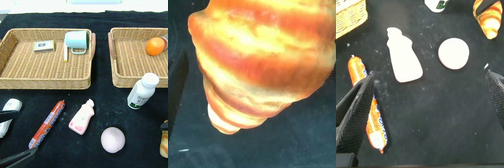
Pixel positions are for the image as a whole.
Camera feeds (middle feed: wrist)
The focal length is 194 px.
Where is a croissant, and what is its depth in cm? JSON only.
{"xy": [269, 39], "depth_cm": 8.3}
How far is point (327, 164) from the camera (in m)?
0.199
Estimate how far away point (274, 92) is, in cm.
9.2
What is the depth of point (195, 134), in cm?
20.0
